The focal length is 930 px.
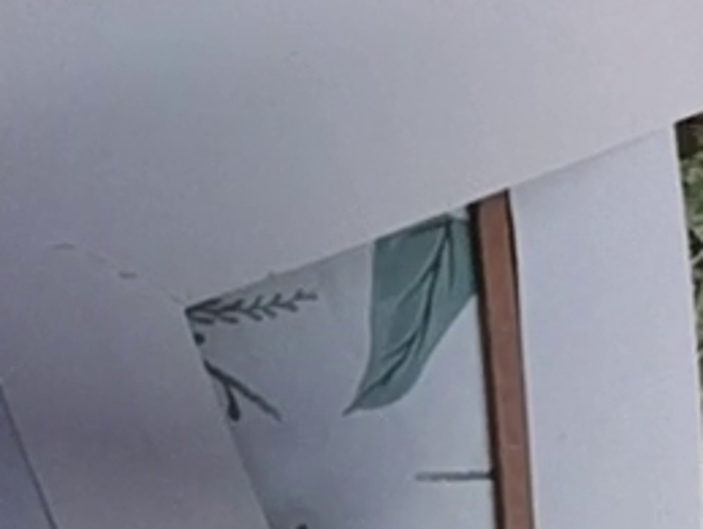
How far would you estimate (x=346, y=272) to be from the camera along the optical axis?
0.422 feet

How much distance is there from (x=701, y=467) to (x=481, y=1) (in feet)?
0.29

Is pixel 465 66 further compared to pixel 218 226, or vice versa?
pixel 465 66

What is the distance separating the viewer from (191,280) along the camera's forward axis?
4.65 inches

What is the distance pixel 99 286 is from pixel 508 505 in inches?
2.71

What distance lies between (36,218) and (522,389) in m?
0.07

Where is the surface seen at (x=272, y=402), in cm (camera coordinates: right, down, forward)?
(-1.0, 1.8, 12.1)

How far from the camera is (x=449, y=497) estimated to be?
0.433ft

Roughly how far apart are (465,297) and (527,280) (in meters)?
0.01

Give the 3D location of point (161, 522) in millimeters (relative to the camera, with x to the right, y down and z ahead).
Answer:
(-24, 33, 112)

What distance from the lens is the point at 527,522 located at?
13.7 cm

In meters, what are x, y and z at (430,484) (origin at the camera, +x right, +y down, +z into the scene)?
(0.011, 0.032, 0.131)

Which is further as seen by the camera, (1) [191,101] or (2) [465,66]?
(2) [465,66]

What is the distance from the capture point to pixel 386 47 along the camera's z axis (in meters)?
0.14

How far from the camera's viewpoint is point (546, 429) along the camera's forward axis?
0.457 ft

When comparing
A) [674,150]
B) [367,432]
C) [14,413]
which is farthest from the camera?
[674,150]

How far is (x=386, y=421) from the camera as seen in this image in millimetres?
129

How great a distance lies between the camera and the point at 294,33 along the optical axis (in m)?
0.13

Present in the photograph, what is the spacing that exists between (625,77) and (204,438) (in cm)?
9.7

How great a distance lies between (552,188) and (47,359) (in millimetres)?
82

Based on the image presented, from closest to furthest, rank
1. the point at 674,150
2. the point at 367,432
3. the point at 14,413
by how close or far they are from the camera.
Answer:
1. the point at 14,413
2. the point at 367,432
3. the point at 674,150

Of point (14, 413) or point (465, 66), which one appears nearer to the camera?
point (14, 413)

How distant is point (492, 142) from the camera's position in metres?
0.14
